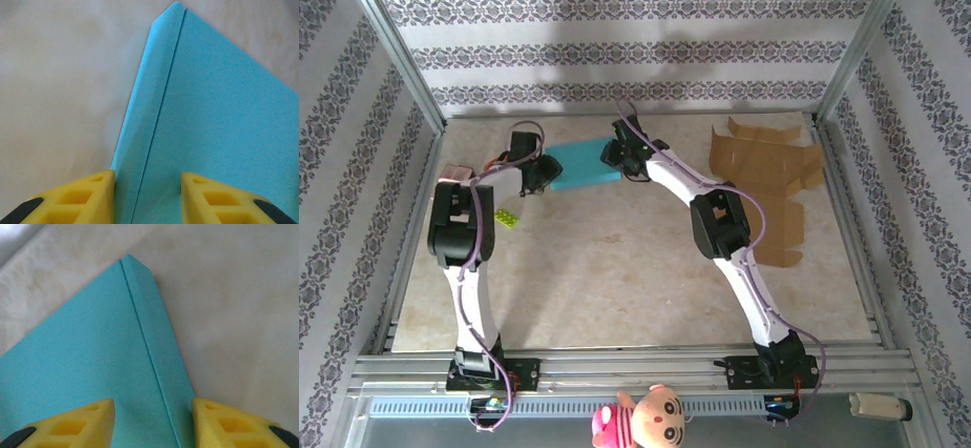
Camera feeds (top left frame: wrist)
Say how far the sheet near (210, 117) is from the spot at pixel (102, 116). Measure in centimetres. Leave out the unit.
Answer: 6
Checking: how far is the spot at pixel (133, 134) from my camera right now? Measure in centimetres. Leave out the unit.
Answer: 9
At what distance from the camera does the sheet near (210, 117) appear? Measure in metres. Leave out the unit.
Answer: 0.10
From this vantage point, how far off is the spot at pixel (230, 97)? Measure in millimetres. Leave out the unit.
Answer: 112
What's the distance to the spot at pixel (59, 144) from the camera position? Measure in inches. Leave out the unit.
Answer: 4
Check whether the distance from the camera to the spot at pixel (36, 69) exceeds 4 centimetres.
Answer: yes
